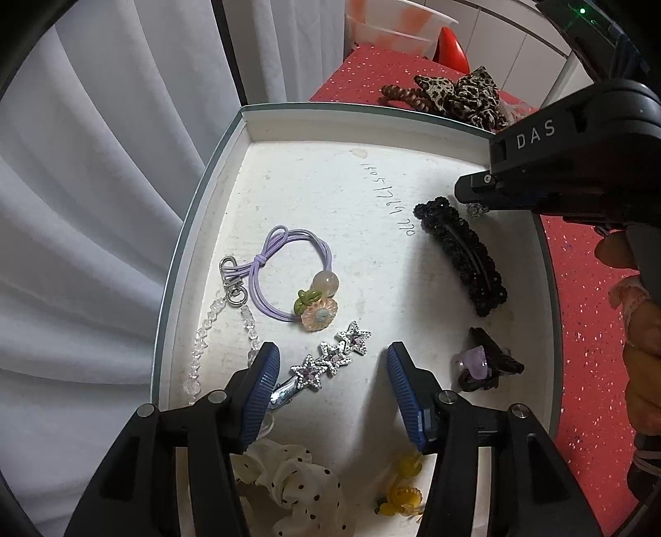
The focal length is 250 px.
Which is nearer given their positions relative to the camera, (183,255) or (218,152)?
(183,255)

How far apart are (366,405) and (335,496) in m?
0.050

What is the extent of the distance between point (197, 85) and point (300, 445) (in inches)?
15.21

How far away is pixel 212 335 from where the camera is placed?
0.130 m

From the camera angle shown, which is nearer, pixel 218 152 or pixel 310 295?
pixel 310 295

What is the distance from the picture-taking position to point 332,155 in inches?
6.67

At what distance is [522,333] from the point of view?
12.7cm

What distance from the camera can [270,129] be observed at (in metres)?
0.167

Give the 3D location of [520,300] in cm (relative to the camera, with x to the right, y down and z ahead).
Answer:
(12.3, 1.3, 13.4)

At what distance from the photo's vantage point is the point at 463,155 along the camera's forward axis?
170 mm

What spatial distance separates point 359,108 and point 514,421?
19.5cm

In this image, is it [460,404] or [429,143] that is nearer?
[460,404]

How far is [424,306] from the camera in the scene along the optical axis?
0.443 feet

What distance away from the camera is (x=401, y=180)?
163 mm

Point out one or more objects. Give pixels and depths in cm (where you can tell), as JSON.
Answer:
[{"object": "black beaded clip", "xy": [463, 256], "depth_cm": 13.7}, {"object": "purple hair tie", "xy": [285, 273]}, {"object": "bead chain", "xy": [203, 335]}, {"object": "star clip", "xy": [331, 362], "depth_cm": 12.5}, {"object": "white box", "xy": [265, 174], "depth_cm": 16.5}]

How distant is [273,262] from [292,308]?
0.029 metres

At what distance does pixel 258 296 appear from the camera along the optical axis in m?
0.135

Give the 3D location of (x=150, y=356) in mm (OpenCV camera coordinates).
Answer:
(-308, 128, 335)
